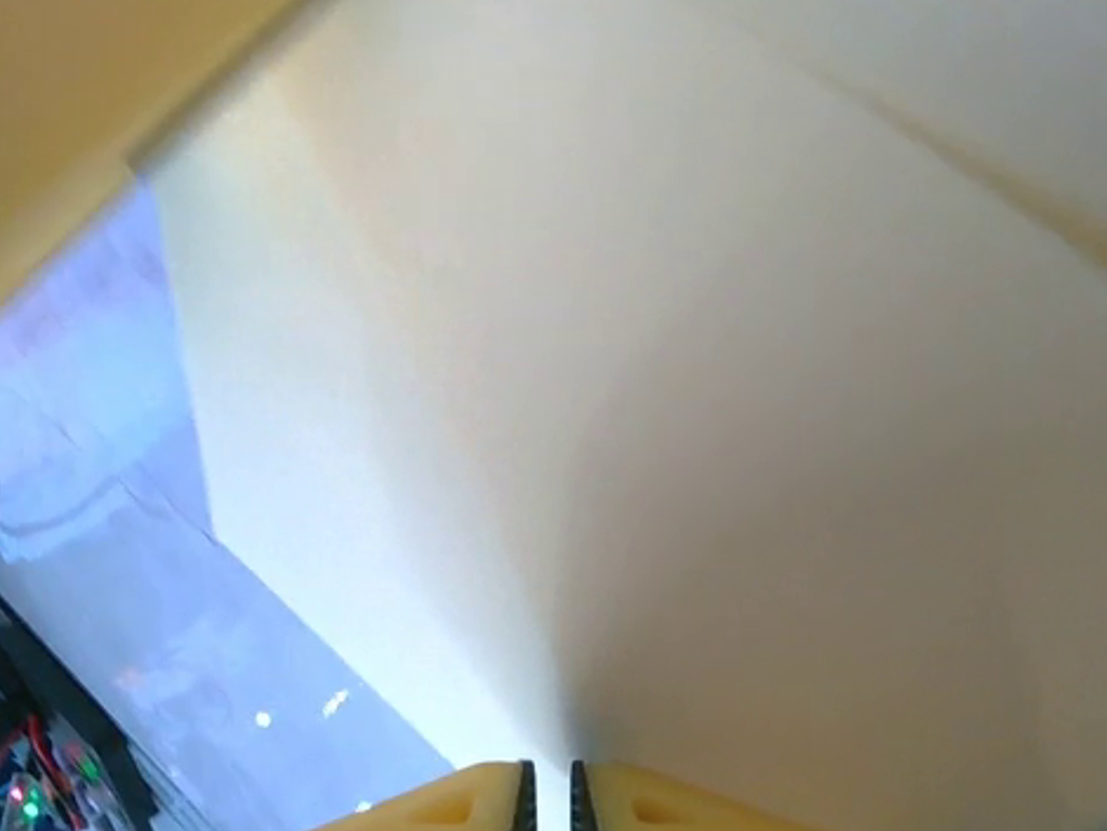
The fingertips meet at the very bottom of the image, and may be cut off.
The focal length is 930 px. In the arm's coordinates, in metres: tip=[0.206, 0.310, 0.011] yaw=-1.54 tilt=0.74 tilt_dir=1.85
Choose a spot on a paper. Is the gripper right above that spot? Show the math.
Paper: pixel (811, 387)
Where the gripper would land: (585, 777)
Offset right in the picture ≈ 0.018 m
Offset up in the picture ≈ 0.054 m
Picture right, in the arm's axes = (cos(yaw), sin(yaw)) = (cos(-1.54), sin(-1.54)) = (0.031, -1.000)
Picture up, in the arm's axes = (-sin(yaw), cos(yaw)) = (1.000, 0.031)
Move = offset right * picture right + offset up * picture up = 0.018 * (0.031, -1.000) + 0.054 * (1.000, 0.031) = (0.055, -0.016) m
Goal = tip + move = (0.206, 0.310) + (0.055, -0.016) = (0.261, 0.294) m
Length of the move = sqrt(0.055^2 + (-0.016)^2) = 0.057 m
Lined up (within 0.02 m)? 0.057 >= 0.02, so no
